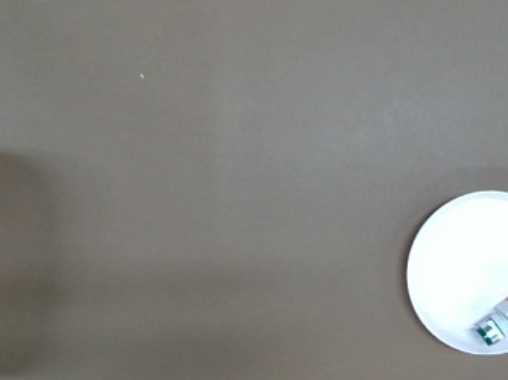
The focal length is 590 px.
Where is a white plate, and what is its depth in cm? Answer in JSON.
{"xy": [488, 245], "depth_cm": 66.1}
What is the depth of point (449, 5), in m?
0.654
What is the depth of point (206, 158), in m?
0.660
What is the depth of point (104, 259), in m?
0.665
